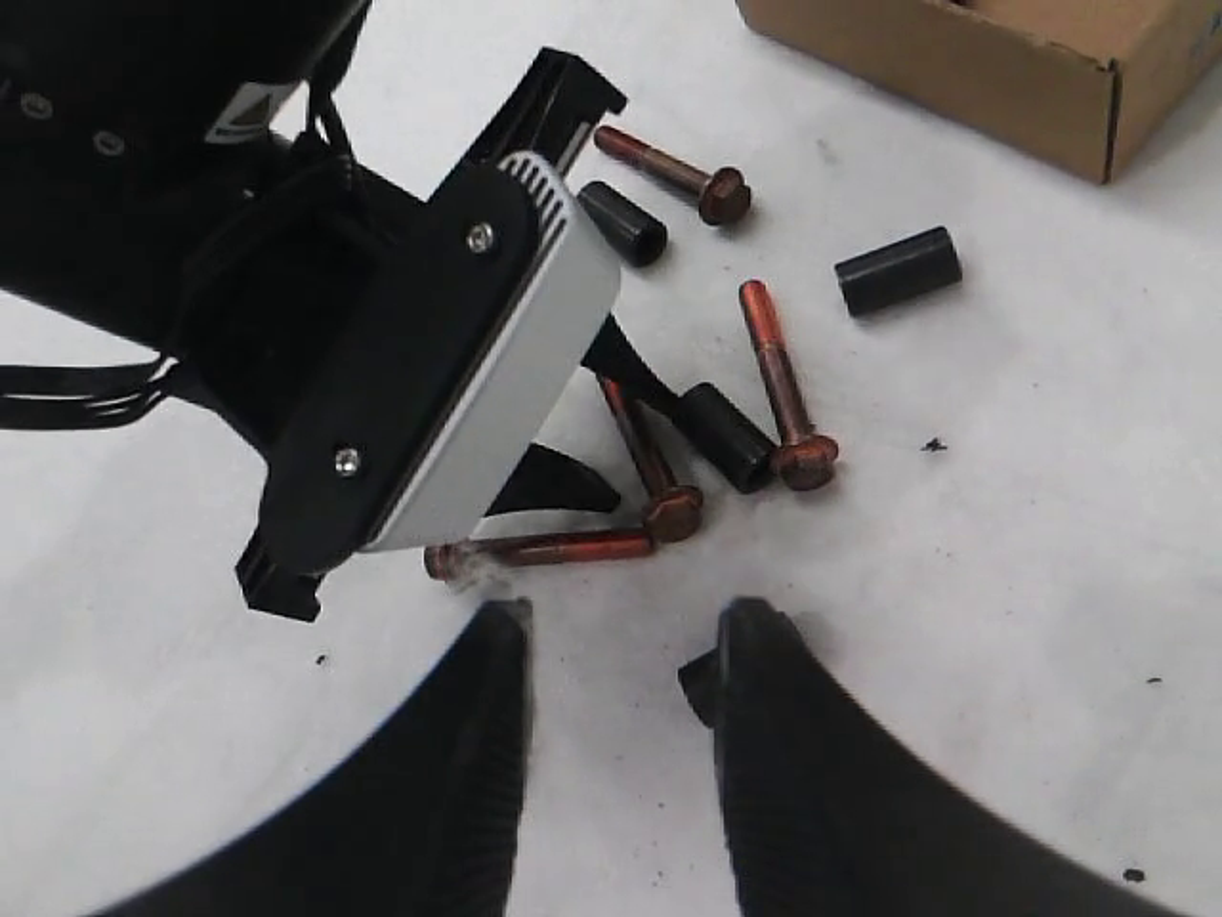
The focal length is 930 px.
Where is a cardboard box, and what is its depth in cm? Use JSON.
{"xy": [1072, 81], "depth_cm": 25.5}
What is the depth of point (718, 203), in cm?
31.9
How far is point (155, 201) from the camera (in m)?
0.172
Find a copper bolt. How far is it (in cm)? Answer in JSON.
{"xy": [447, 562], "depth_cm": 30.3}
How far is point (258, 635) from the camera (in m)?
0.331
